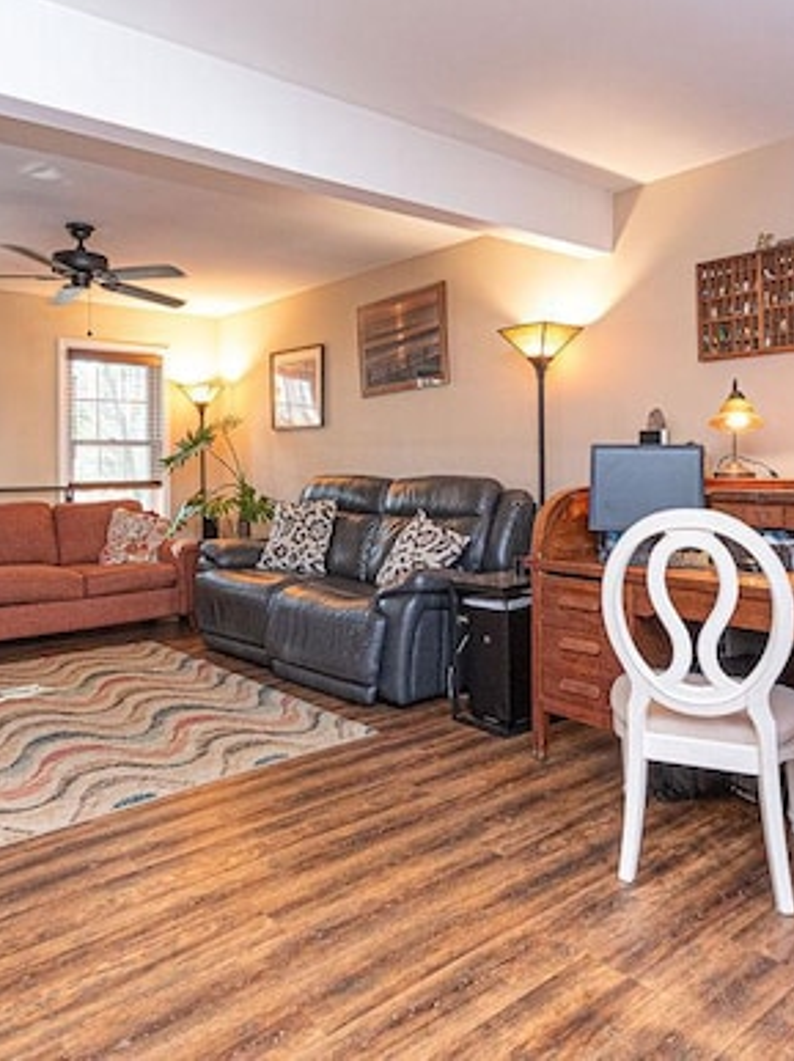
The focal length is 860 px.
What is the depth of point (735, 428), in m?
3.481
